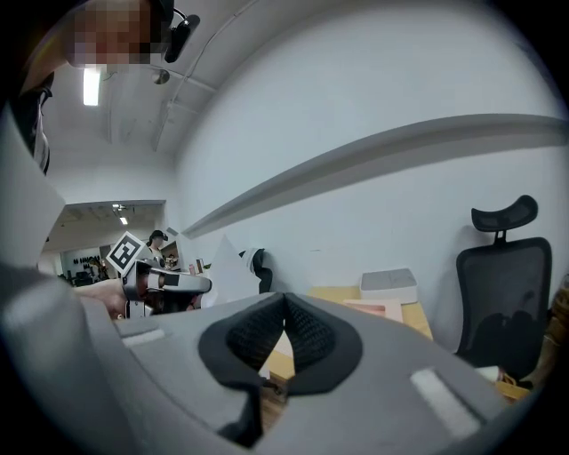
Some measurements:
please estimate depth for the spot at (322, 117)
Along the camera's viewing axis, the spot at (322, 117) is 61.9 cm out.

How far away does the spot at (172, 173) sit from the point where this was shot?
Seen from the camera, the spot at (172, 173) lies at a depth of 221.8 cm.

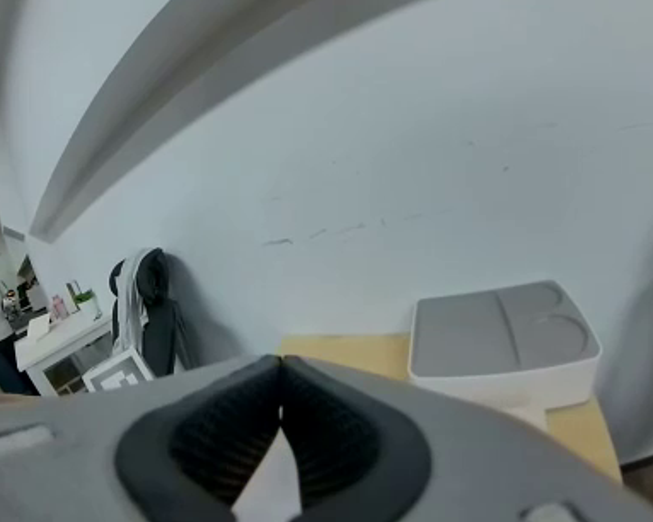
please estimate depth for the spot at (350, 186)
Along the camera's viewing axis, the spot at (350, 186) is 48.3 cm out.

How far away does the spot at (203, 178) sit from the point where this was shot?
Seen from the camera, the spot at (203, 178) lies at a depth of 59.9 cm.

